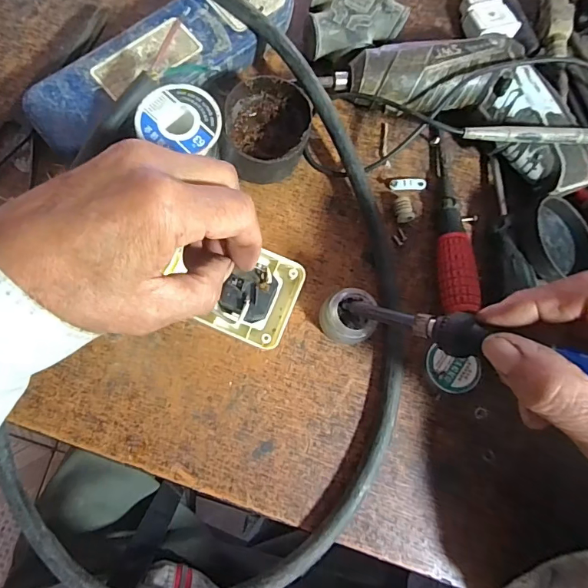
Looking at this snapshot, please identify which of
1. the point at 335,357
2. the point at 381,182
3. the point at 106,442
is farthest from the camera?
the point at 381,182

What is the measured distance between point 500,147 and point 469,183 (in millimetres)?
29

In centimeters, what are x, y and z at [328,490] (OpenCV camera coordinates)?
(1.8, 11.8, 27.2)

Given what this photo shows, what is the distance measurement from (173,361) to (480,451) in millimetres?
201

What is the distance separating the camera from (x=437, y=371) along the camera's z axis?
0.289m

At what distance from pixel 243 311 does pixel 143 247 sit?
10.0 cm

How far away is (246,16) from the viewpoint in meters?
0.292

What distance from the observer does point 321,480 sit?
0.898ft

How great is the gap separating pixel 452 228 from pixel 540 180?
67 millimetres

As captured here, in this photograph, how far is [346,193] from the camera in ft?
1.049

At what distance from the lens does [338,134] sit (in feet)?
0.979

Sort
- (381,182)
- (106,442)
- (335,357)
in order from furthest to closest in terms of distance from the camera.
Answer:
(381,182) → (335,357) → (106,442)

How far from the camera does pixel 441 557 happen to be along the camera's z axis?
0.906ft

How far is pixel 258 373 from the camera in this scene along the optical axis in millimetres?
282

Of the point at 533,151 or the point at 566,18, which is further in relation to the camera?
the point at 566,18

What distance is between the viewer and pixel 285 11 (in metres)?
0.310

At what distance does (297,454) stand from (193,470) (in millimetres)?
64

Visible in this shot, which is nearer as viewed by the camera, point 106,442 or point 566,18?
point 106,442

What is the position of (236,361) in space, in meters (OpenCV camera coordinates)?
(-0.039, 0.044, 0.280)

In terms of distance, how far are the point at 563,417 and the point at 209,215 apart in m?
0.164

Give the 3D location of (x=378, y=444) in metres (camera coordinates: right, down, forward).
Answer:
(0.048, 0.089, 0.274)

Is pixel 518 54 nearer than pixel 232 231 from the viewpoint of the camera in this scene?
No

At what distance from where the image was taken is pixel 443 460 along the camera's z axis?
29.0cm
